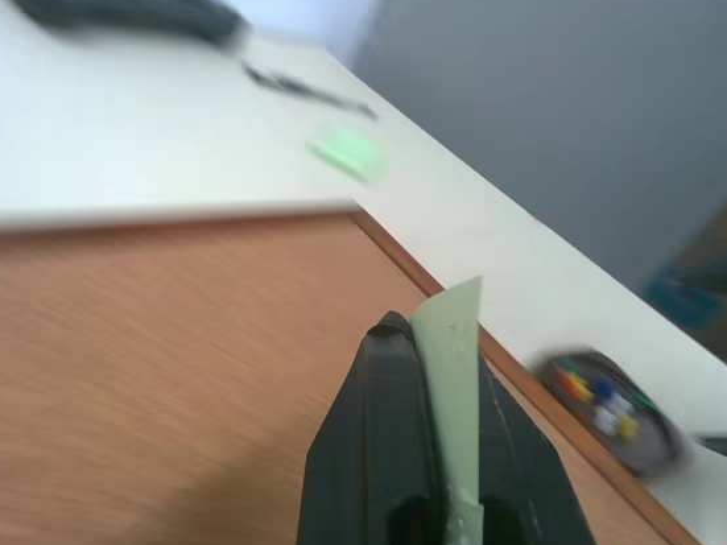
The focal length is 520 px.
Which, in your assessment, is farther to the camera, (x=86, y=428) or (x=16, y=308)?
(x=16, y=308)

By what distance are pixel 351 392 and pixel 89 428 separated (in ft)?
0.41

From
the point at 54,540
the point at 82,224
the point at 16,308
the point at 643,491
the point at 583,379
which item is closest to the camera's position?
the point at 54,540

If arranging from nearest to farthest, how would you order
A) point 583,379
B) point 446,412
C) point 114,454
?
point 446,412, point 114,454, point 583,379

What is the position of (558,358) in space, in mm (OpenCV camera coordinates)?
(126, 56, 329)

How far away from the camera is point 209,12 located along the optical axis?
0.49 m

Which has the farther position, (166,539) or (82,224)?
(82,224)

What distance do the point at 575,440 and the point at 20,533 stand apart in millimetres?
246

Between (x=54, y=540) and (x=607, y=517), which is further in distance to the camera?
(x=607, y=517)

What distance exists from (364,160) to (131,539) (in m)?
0.38

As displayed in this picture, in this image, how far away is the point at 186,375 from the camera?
0.19 m

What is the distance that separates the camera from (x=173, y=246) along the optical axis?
24.6 centimetres

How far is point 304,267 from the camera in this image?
0.927 feet

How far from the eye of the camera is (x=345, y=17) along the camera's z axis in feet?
2.45

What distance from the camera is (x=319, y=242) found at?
311 mm

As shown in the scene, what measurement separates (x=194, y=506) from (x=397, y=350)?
4.46 inches

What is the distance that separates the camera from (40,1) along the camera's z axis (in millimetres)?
382

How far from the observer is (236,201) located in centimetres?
31.2

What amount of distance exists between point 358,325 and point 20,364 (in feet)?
0.48

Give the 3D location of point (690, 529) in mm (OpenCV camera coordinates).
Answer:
(176, 138, 267)

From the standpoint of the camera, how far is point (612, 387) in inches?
12.94

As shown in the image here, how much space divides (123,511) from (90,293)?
0.300 feet

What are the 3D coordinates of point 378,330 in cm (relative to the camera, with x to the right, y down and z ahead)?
(0.2, 1.0, 8.7)
